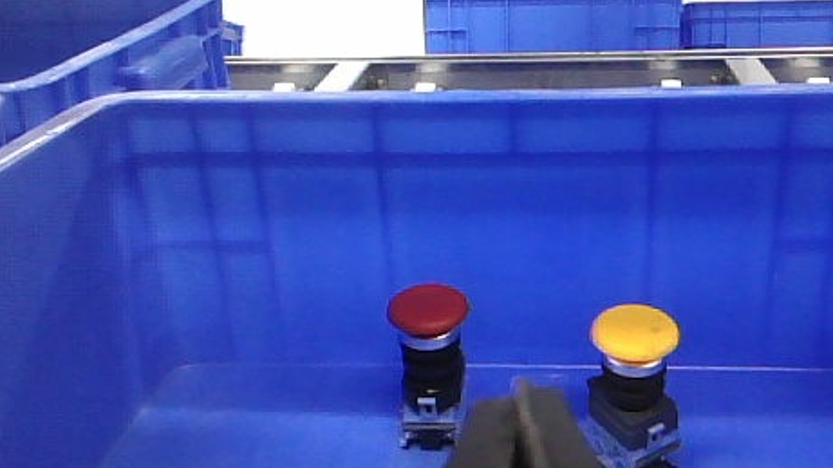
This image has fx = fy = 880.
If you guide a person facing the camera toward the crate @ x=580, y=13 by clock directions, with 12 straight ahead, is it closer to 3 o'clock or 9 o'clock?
9 o'clock
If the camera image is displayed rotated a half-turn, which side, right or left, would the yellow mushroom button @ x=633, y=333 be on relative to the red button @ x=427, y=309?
Left
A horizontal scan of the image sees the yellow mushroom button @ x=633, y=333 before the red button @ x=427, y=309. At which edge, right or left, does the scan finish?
Left
